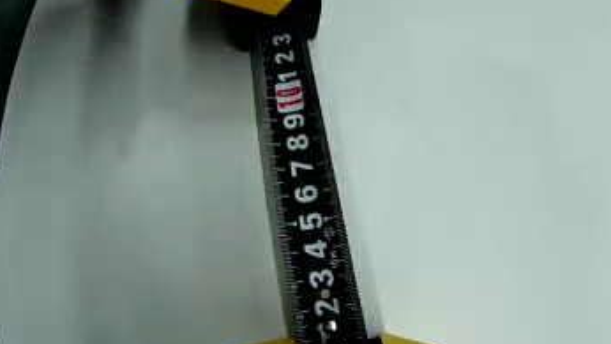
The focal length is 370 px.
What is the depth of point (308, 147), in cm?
12.7
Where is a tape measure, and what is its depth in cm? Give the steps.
Pixel: (308, 224)
Opposite edges: (269, 207), (335, 194)
Size in pixels = √((335 - 269)² + (207 - 194)²) = 67 px
Real size ≈ 2.2 cm
Depth = focal length · real size / size in pixels = 370 · 2.2 / 67 = 12.1 cm
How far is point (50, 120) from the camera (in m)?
0.156
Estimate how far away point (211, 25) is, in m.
0.173
